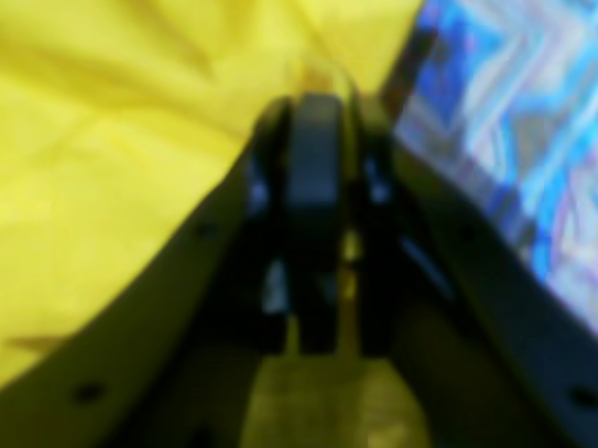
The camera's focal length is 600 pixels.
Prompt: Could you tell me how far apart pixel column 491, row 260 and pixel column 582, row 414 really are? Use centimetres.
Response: 2.5 centimetres

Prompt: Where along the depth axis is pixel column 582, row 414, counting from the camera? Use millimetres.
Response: 54 millimetres

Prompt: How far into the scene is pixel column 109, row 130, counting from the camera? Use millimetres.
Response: 140 millimetres

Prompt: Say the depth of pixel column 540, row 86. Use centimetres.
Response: 15.5 centimetres

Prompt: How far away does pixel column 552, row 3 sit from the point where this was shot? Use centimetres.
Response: 15.4 centimetres

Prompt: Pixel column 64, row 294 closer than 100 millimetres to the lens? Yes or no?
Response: no

